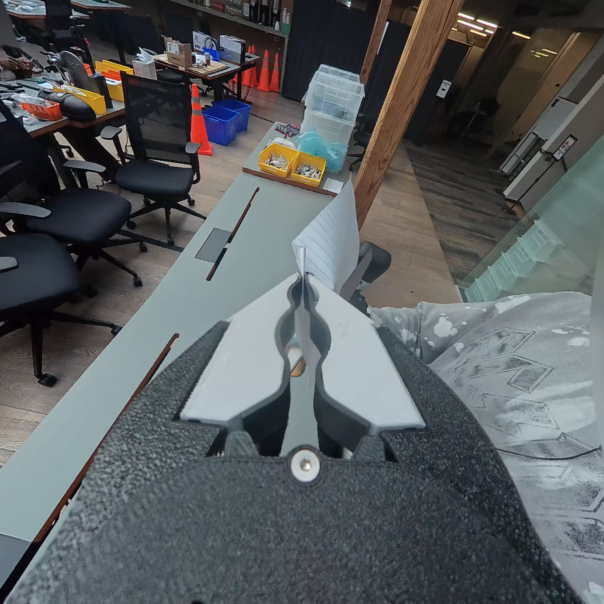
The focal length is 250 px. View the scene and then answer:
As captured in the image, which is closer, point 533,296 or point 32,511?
point 533,296

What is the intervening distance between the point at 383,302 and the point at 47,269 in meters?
2.25

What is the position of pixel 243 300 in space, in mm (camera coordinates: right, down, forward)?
(-244, -5, 1052)

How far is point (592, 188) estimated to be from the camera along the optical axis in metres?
1.69

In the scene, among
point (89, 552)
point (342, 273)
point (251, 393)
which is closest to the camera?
point (89, 552)

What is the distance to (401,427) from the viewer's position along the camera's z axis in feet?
0.21

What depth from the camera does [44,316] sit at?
1.37m

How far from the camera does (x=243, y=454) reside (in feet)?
0.18

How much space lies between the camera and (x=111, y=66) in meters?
2.31

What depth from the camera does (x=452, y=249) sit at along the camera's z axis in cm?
318.9

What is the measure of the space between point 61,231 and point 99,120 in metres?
1.01

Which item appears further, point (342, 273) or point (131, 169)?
point (131, 169)

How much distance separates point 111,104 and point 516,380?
287.5cm

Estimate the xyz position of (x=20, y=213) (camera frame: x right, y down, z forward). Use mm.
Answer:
(-1377, -435, 1241)

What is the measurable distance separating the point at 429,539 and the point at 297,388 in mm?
841

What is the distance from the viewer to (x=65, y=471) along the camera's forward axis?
1.947 ft

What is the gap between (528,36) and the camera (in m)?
4.99

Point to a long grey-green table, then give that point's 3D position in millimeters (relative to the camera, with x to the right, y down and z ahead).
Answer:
[183, 304], at (-449, 8, 958)
